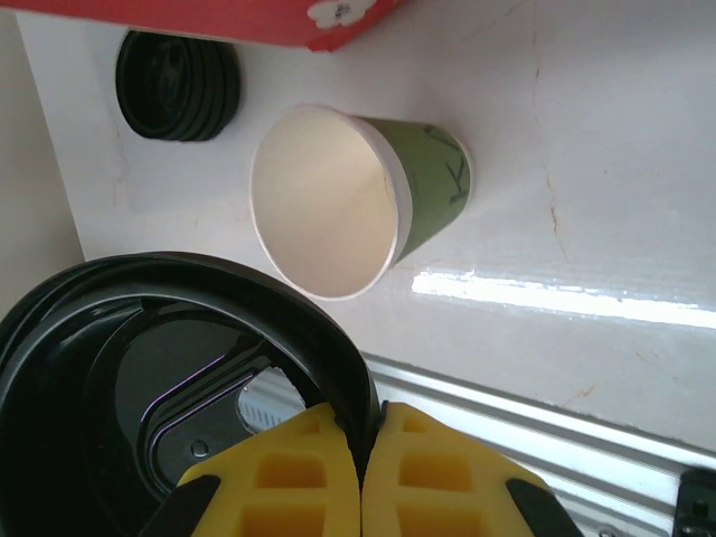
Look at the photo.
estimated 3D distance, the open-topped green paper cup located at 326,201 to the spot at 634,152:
6 in
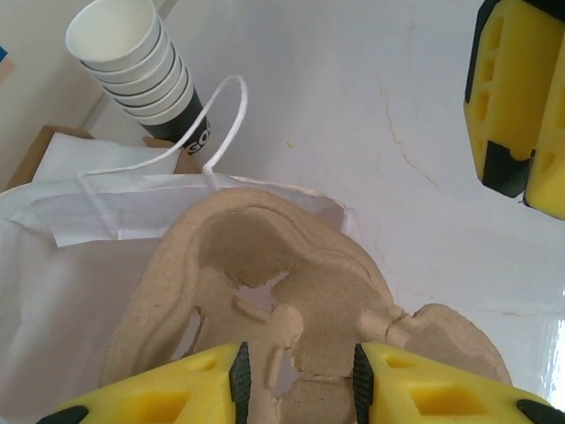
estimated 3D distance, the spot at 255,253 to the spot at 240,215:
1 in
